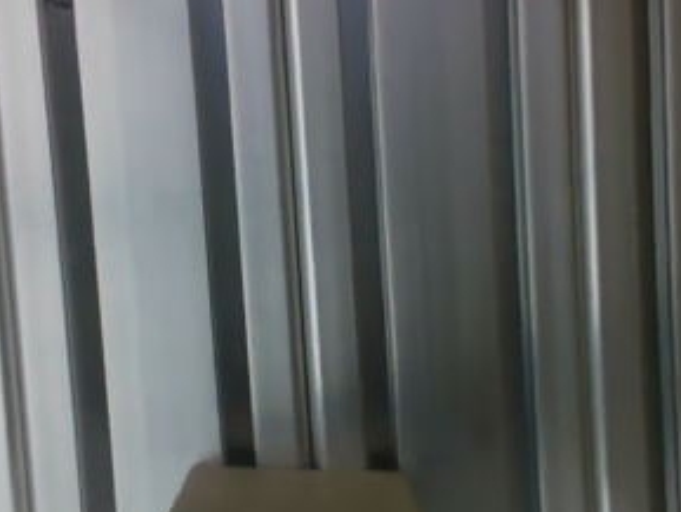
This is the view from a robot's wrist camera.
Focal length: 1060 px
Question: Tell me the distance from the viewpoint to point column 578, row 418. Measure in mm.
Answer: 300 mm

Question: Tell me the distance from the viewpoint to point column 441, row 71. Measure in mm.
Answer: 297 mm

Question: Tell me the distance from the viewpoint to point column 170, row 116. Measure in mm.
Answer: 294 mm

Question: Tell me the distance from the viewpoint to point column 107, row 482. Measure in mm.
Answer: 294 mm

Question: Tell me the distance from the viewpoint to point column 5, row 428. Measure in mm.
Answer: 293 mm

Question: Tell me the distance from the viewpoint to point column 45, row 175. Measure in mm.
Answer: 293 mm

